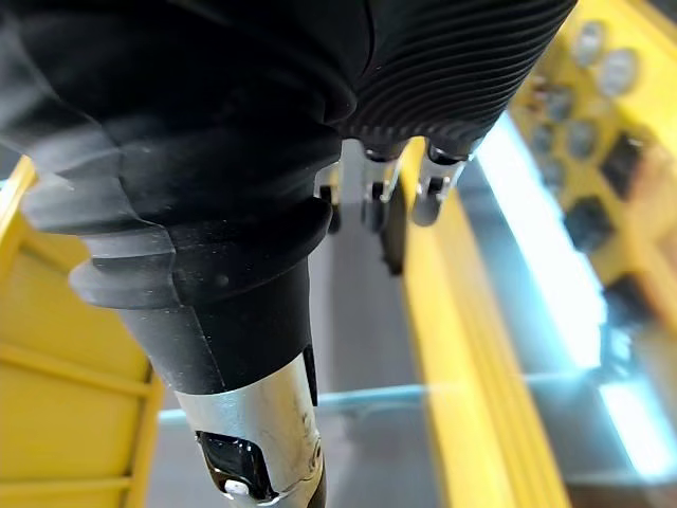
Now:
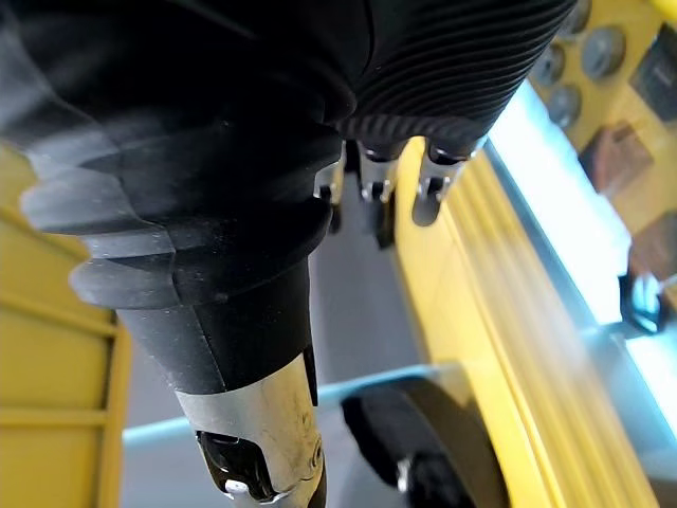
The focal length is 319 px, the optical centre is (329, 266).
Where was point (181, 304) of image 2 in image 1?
on the gripper
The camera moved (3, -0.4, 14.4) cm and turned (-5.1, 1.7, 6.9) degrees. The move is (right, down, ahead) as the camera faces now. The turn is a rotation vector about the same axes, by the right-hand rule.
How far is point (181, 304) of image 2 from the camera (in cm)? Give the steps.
Same point in image 1: it moves with the camera, so can't triangulate
Depth ≈ 7.0 cm
